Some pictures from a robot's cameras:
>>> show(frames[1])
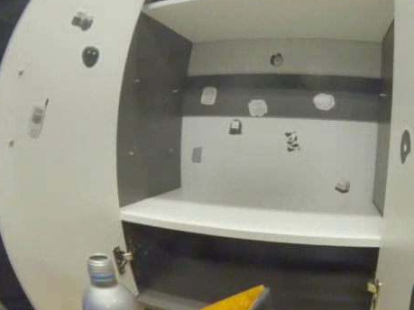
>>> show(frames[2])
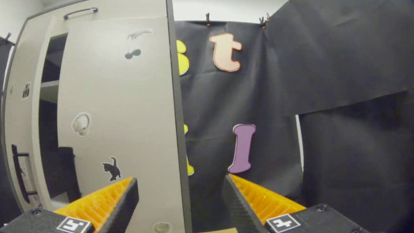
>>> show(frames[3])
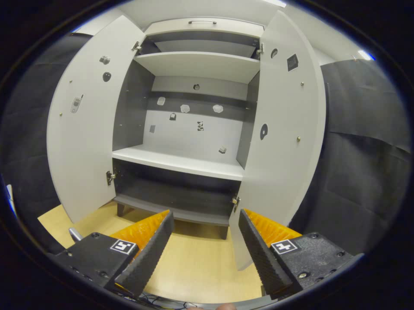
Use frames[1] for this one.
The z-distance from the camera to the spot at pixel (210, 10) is 53.4 cm.
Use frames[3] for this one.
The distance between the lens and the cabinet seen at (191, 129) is 63.7 cm.
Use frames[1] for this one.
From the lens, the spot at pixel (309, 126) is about 61.7 cm away.
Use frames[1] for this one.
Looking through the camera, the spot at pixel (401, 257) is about 23.2 cm away.
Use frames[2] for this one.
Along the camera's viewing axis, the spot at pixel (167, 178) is 34.2 cm out.
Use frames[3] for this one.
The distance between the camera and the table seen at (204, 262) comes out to 35.3 cm.
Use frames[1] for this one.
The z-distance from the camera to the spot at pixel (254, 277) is 62.2 cm.
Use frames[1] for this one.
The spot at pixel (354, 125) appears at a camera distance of 57.0 cm.
